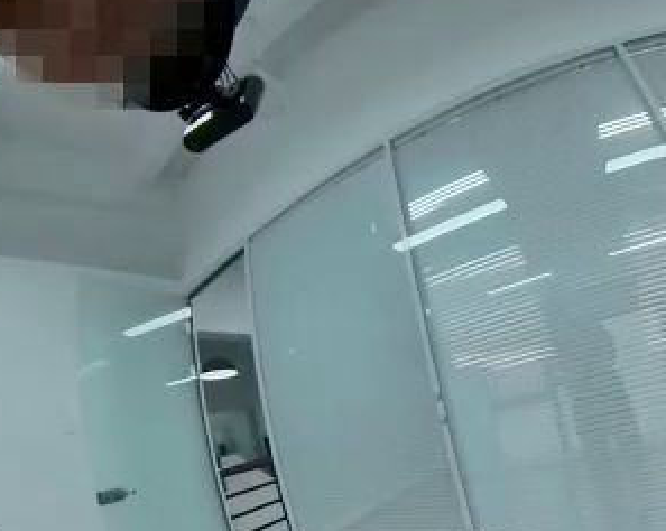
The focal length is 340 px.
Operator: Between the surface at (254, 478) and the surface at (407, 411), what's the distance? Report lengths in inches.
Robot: ~86.0 in
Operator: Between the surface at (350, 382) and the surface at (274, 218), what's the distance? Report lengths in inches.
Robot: ~44.2 in
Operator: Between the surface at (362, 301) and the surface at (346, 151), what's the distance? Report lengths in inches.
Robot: ~32.4 in
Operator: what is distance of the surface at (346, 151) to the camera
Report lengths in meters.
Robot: ~1.865 m
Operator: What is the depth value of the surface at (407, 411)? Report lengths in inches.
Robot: ~49.0 in
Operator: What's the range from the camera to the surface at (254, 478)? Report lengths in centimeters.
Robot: ~272.3 cm
